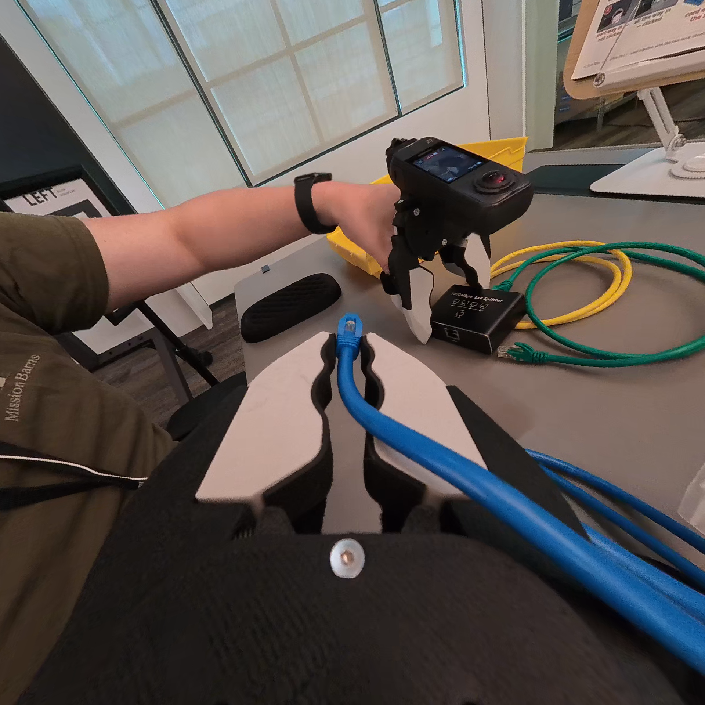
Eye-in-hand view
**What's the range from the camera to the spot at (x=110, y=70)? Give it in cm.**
200 cm

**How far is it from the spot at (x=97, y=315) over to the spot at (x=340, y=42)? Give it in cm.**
318 cm

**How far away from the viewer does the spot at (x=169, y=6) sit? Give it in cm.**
197 cm

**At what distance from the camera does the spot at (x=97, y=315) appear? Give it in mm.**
351 mm

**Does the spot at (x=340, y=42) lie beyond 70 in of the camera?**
Yes

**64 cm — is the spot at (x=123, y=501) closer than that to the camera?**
Yes

